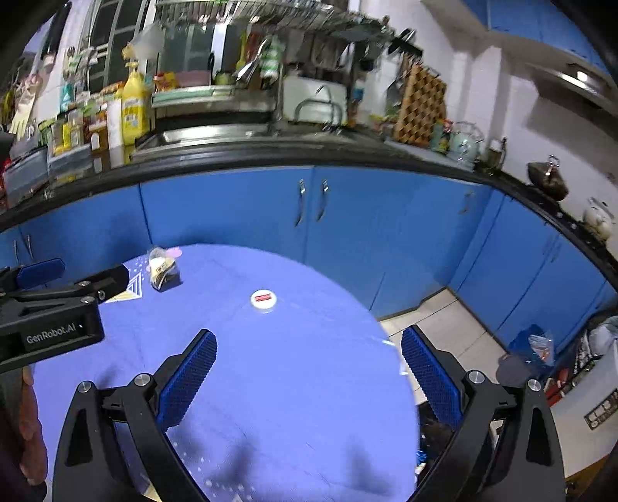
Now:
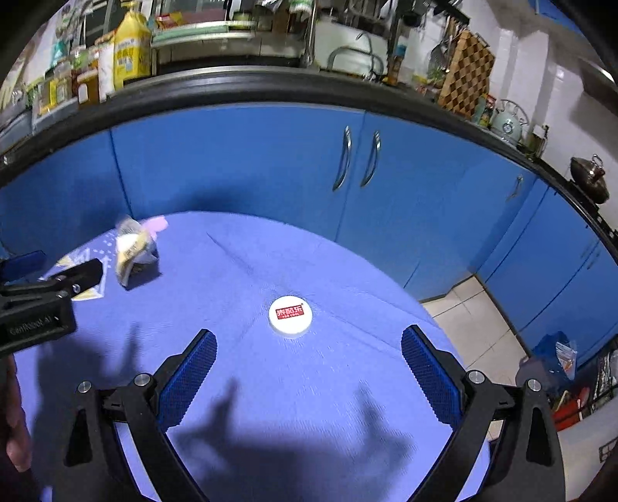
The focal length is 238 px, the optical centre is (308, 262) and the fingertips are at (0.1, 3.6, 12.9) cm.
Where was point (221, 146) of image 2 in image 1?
[211, 200]
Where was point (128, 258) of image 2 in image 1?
[159, 272]
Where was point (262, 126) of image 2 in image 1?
[238, 185]
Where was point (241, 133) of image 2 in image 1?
[224, 190]
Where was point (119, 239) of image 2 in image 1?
[150, 261]
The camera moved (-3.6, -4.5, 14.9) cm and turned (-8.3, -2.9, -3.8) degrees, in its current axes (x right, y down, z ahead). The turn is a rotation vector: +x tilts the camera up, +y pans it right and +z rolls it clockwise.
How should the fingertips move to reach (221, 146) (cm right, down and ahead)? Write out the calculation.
In image 1: (211, 200)
Lens distortion: too large to triangulate
Depth ≈ 27.5 cm
Right of the camera ≈ -11.7 cm
Down from the camera ≈ -15.5 cm
Offset = (right, down, depth) - fingertips = (-11.7, -15.5, 27.5) - (0.1, 3.6, 12.9) = (-11.8, -19.1, 14.6) cm
If I closed now, would that point be between the fingertips? no
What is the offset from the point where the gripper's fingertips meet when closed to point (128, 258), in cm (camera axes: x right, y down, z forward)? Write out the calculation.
In image 1: (159, 272)
Lens distortion: too large to triangulate
Depth ≈ 18.7 cm
Right of the camera ≈ -18.1 cm
Down from the camera ≈ -0.4 cm
Offset = (right, down, depth) - fingertips = (-18.1, -0.4, 18.7) - (0.1, 3.6, 12.9) = (-18.2, -4.0, 5.8) cm
If I closed now, would that point be between the fingertips? no
